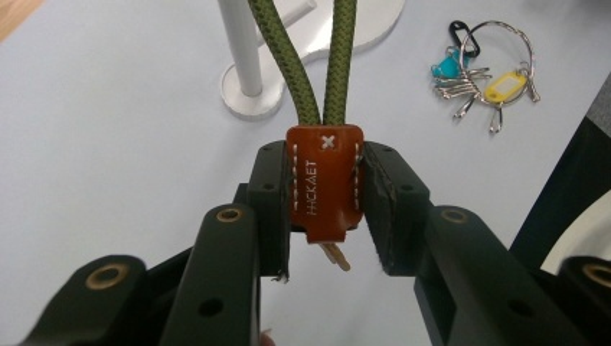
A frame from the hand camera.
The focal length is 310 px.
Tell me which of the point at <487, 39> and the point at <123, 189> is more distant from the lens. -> point at <487, 39>
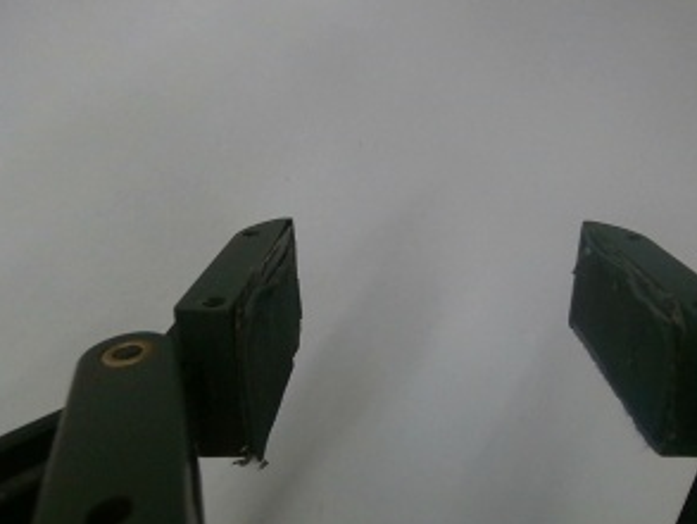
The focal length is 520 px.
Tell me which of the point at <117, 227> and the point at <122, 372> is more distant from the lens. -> point at <117, 227>
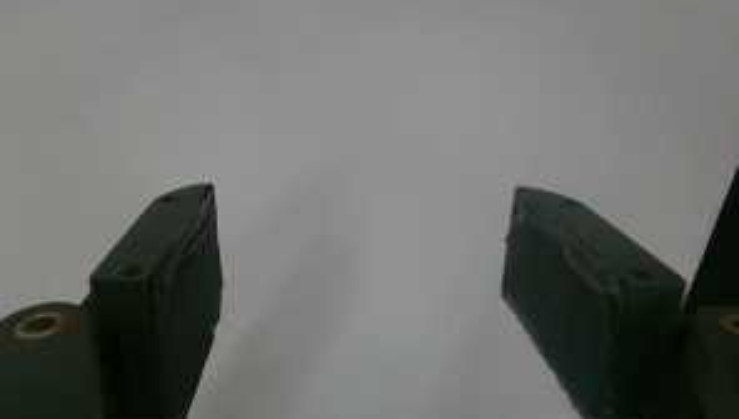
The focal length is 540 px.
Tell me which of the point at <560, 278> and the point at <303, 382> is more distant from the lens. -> point at <303, 382>
